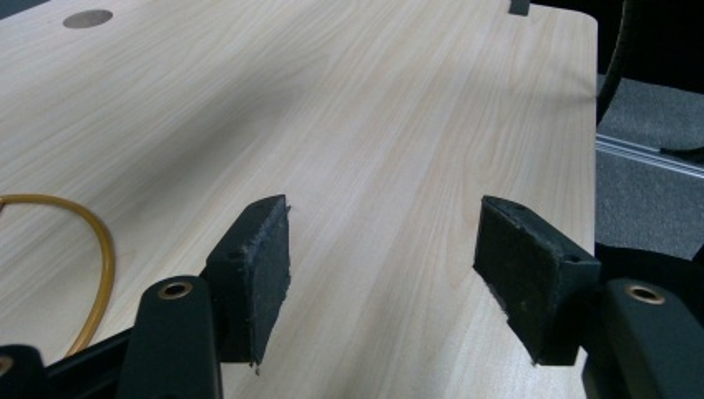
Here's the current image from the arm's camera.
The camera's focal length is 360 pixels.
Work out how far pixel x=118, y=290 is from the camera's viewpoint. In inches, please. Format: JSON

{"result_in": 7.4}

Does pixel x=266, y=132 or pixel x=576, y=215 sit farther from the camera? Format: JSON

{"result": "pixel x=266, y=132"}

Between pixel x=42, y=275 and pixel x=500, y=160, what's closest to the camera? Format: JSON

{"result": "pixel x=42, y=275"}

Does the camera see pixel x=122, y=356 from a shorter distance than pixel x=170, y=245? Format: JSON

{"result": true}

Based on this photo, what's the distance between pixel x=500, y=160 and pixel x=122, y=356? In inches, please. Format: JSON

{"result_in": 9.7}

